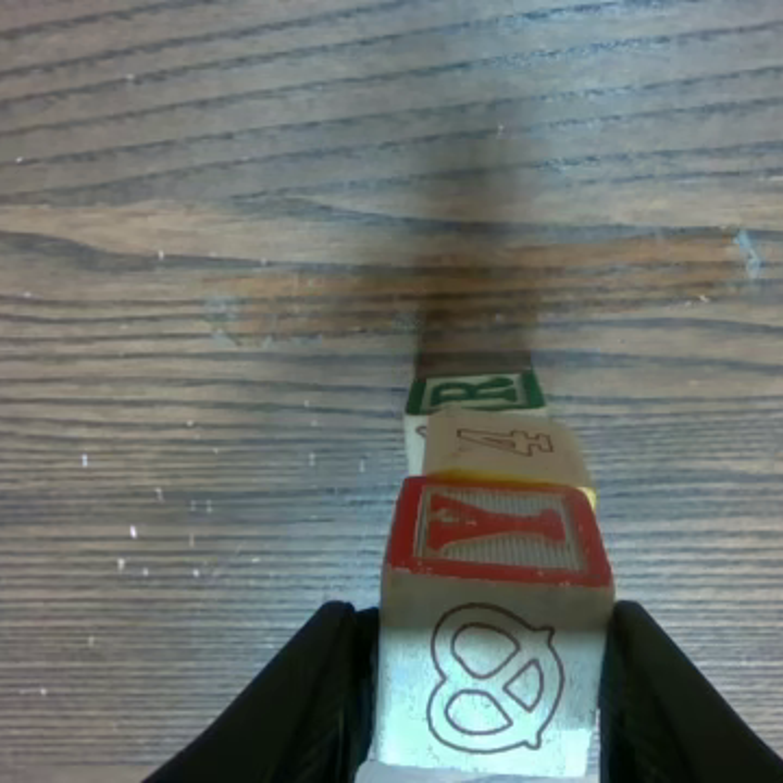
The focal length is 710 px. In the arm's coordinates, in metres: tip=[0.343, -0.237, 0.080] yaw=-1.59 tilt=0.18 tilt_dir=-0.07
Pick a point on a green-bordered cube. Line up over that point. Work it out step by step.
Green-bordered cube: pixel (507, 392)
Spot straight below the gripper: (457, 643)
Error right in the picture ≈ 0.012 m
Error up in the picture ≈ 0.014 m
Picture right, in the arm's axes = (cos(yaw), sin(yaw)) = (cos(-1.59), sin(-1.59)) = (-0.019, -1.000)
Picture up, in the arm's axes = (-sin(yaw), cos(yaw)) = (1.000, -0.019)
Move = error right × picture right + error up × picture up = 0.012 × (-0.019, -1.000) + 0.014 × (1.000, -0.019) = (0.014, -0.012) m
Goal = tip + move = (0.343, -0.237) + (0.014, -0.012) = (0.357, -0.249) m
Length of the move = √(0.014² + (-0.012)²) = 0.018 m
Lined up to begin with (within 0.02 m)? 0.018 < 0.02, so yes
